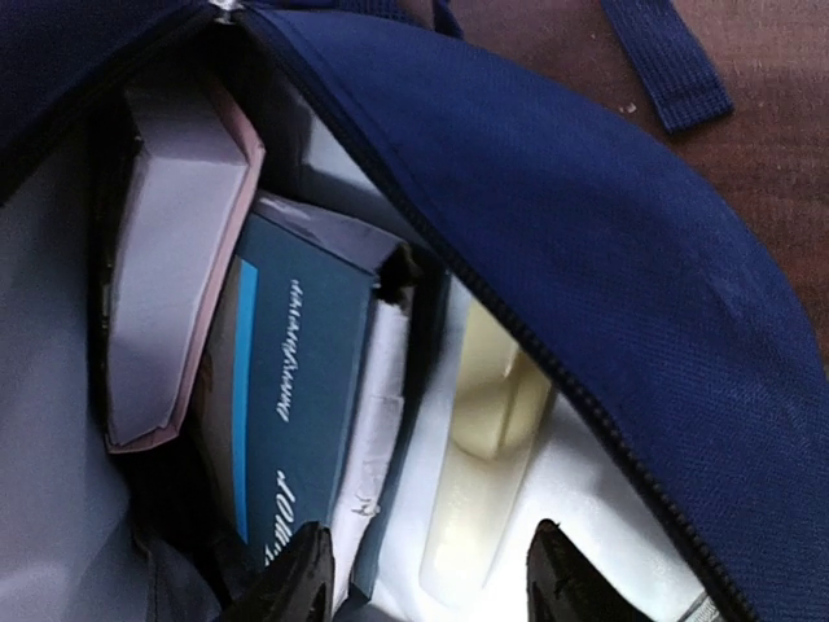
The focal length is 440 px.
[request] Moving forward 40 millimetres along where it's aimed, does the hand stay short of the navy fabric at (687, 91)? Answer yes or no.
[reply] yes
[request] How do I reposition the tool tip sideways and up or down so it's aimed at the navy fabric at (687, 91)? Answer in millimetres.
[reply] 80 millimetres right / 105 millimetres up
